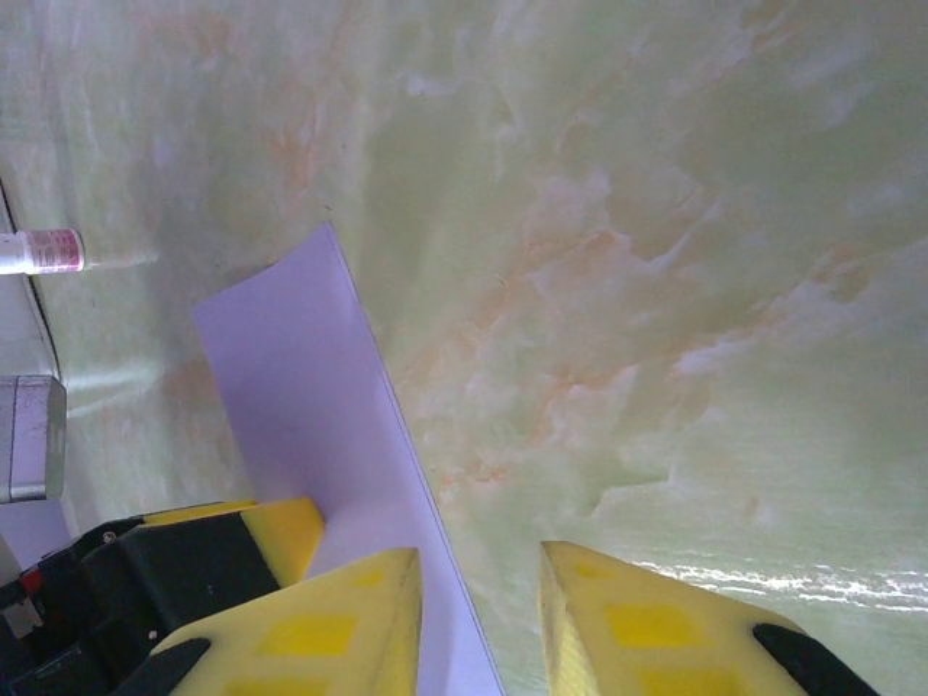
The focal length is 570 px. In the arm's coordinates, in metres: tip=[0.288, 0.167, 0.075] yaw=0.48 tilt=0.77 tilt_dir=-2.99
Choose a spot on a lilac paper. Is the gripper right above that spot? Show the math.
Lilac paper: at (287, 341)
Going straight down, the gripper lands at: (650, 454)
Error right in the image ≈ -0.158 m
Error up in the image ≈ 0.011 m
Image right, in the arm's axes = (cos(yaw), sin(yaw)) = (cos(0.48), sin(0.48)) = (0.887, 0.462)
Image up, in the arm's axes = (-sin(yaw), cos(yaw)) = (-0.462, 0.887)
Move = error right × image right + error up × image up = -0.158 × (0.887, 0.462) + 0.011 × (-0.462, 0.887) = (-0.145, -0.063) m
Goal = tip + move = (0.288, 0.167) + (-0.145, -0.063) = (0.143, 0.104) m
Distance to move = √((-0.145)² + (-0.063)²) = 0.158 m
Lined up (within 0.02 m)? 0.158 ≥ 0.02, so no
